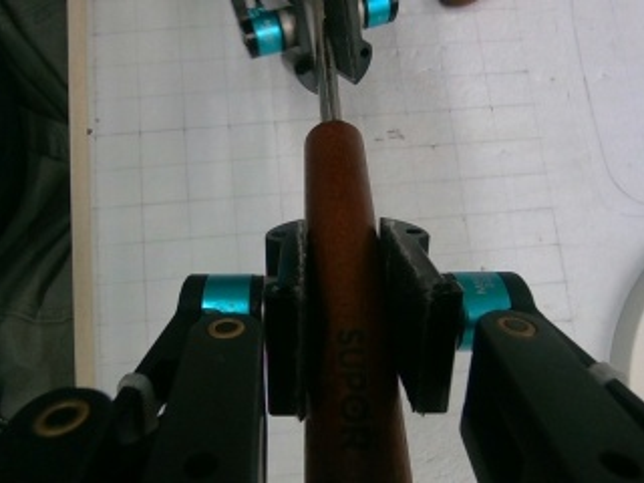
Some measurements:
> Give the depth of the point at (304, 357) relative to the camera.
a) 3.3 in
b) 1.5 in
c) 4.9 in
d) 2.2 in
a
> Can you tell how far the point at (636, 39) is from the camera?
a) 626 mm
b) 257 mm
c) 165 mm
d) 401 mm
b
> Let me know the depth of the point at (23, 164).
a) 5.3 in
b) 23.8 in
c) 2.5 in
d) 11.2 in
d
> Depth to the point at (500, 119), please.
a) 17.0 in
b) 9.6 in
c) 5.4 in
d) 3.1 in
b
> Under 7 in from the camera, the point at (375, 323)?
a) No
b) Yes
b
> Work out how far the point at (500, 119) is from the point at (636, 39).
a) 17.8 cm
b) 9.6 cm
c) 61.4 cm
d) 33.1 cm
b
